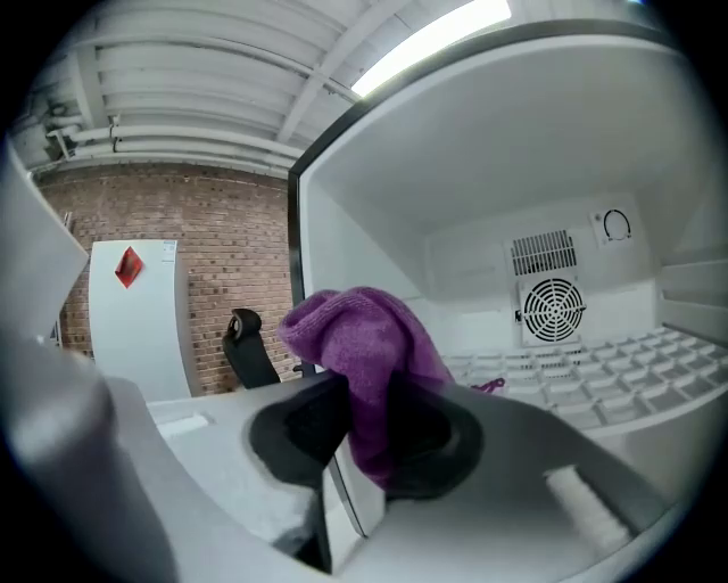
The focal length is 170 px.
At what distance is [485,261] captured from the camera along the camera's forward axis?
0.207 m

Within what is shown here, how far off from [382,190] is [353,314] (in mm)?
106

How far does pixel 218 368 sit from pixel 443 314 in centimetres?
158.3

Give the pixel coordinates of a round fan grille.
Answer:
[551, 309]

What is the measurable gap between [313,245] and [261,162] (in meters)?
1.826

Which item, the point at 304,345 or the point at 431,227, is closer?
the point at 304,345

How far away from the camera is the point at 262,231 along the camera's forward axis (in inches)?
54.08

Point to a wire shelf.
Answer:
(604, 363)

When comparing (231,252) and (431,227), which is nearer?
(431,227)

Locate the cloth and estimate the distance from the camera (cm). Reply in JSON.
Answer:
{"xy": [364, 349], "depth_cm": 8.6}

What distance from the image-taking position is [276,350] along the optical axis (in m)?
1.347

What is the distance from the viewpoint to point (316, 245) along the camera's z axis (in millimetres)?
120

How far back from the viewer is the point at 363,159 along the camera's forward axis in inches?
3.94

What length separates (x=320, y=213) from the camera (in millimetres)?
124

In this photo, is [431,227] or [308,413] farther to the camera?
[431,227]

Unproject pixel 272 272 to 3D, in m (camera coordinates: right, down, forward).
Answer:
(-0.853, -0.124, 1.408)

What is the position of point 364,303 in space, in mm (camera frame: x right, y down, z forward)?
(-2, 9, 94)

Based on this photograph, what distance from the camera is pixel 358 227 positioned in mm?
155

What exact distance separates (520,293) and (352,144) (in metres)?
0.246

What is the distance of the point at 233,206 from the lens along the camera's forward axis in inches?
47.34
